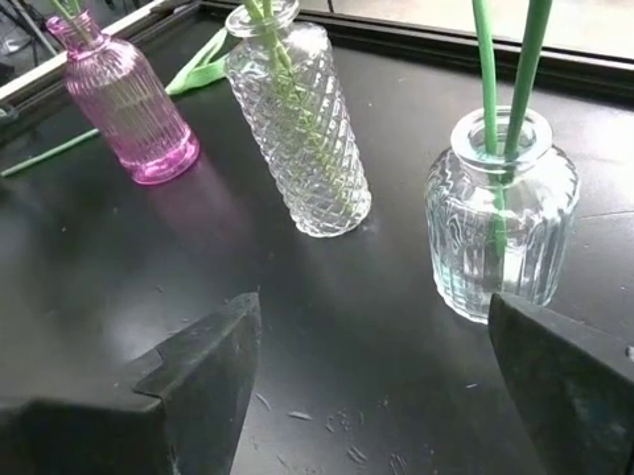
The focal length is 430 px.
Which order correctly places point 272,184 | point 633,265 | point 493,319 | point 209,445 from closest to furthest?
point 209,445, point 493,319, point 633,265, point 272,184

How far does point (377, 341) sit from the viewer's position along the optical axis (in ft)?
0.729

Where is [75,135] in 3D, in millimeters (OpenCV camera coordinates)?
(-253, -108, 466)

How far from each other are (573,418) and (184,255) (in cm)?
26.7

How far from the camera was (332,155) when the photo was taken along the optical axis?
23.1 centimetres

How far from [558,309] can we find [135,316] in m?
0.244

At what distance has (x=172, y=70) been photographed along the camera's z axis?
51.1cm

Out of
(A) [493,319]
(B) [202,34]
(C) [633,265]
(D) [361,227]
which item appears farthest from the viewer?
(B) [202,34]

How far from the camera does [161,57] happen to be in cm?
54.4

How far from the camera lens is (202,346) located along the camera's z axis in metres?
0.077

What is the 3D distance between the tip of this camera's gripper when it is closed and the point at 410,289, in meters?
0.132

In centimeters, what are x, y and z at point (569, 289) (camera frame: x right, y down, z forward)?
(12.7, 2.6, 20.7)

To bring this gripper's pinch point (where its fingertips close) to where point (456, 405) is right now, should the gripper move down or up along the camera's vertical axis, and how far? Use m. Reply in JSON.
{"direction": "down", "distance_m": 0.058}

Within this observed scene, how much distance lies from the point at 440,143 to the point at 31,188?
37.5 centimetres

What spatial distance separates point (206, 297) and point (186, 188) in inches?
4.63

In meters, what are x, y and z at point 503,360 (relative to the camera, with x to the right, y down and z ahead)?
(0.043, 0.028, 0.095)

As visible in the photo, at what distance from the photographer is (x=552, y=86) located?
31.4 centimetres

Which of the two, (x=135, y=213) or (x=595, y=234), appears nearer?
(x=595, y=234)

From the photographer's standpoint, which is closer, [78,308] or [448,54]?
[78,308]

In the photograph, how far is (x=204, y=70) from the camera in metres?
0.459

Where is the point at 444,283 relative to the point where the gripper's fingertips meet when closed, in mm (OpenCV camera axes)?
(42, 3, 88)

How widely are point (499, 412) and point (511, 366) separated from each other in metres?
0.112

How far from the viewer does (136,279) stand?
29.8 centimetres

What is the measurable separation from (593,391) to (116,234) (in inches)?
13.22

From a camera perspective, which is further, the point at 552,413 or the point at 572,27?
the point at 572,27

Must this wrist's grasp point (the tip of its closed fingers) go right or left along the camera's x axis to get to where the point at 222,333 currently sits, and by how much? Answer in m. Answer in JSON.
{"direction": "left", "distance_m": 0.035}

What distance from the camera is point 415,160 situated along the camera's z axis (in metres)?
0.302
